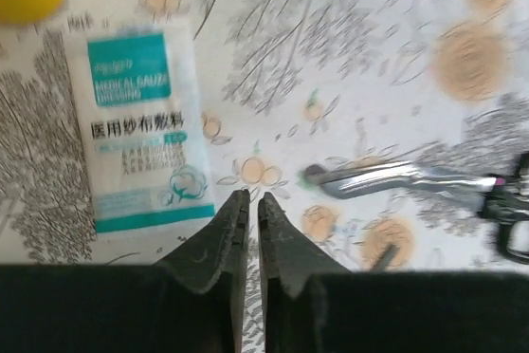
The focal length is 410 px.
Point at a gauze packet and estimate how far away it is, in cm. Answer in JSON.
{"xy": [131, 66], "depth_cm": 19.5}
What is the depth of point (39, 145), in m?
0.19
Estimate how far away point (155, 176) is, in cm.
20.0
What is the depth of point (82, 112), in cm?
19.5
